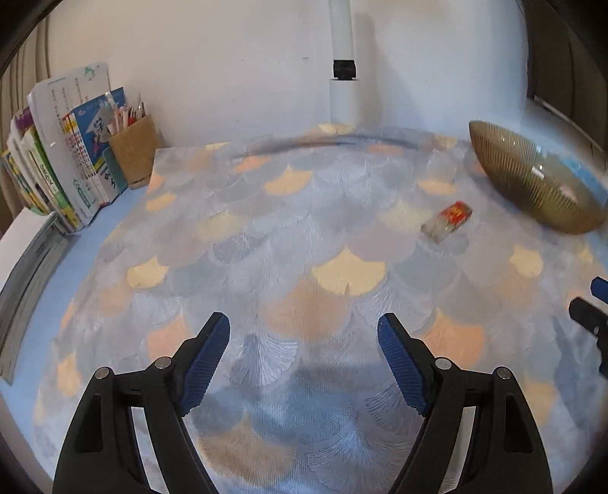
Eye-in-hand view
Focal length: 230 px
Of the spot at pixel <155, 305> and the spot at pixel <462, 155>, the camera is farther from the spot at pixel <462, 155>.
Looking through the camera, the spot at pixel <224, 167> is about 0.322 m away.
In this image, the depth of the spot at pixel <304, 317> is roughly 0.152 m.
From where the picture was taken, the spot at pixel <367, 107> is about 0.340 m away.
The estimated depth of the spot at pixel <263, 212> from the camera is 0.235 m.
